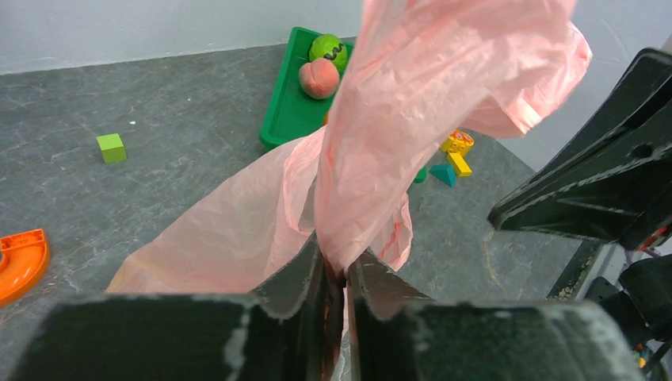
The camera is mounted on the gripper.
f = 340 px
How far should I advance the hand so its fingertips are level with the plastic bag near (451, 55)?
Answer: 0.8cm
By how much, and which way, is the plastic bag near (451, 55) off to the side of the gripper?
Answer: right 3.2cm
